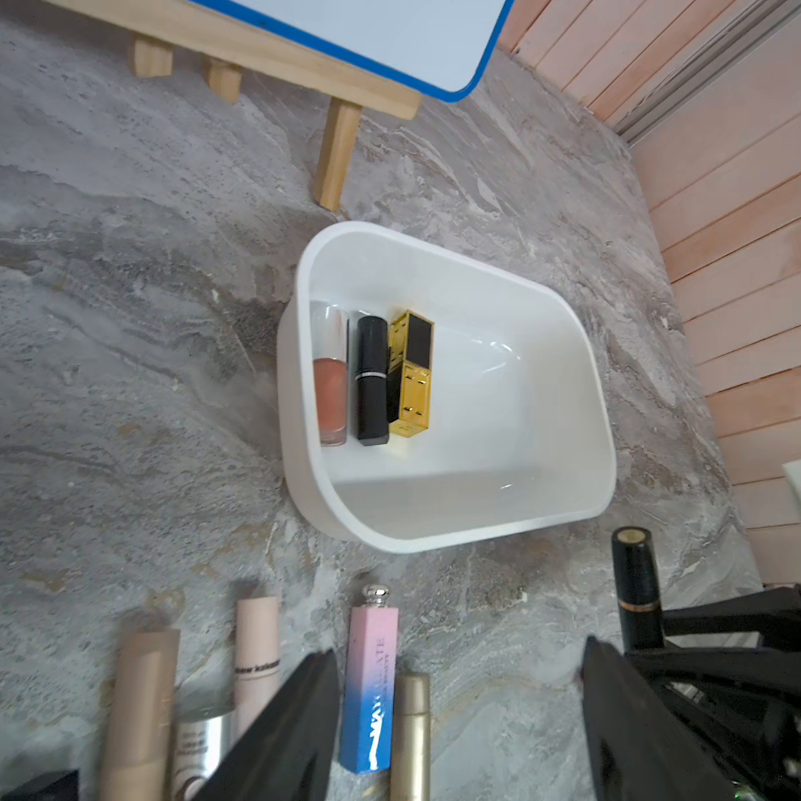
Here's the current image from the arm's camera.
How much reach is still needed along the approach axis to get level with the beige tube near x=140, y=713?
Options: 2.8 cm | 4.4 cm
4.4 cm
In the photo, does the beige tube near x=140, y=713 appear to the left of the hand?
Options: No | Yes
Yes
